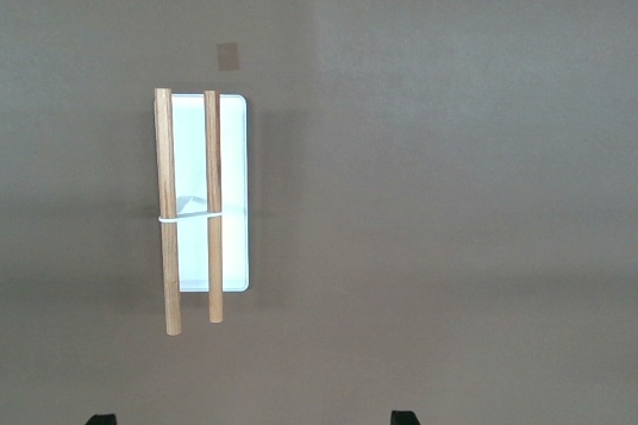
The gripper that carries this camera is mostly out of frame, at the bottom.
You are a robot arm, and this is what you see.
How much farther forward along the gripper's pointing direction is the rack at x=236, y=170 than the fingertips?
0.407 m

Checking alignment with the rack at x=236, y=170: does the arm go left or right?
left

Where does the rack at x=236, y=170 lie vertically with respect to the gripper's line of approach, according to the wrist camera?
up 0.119 m

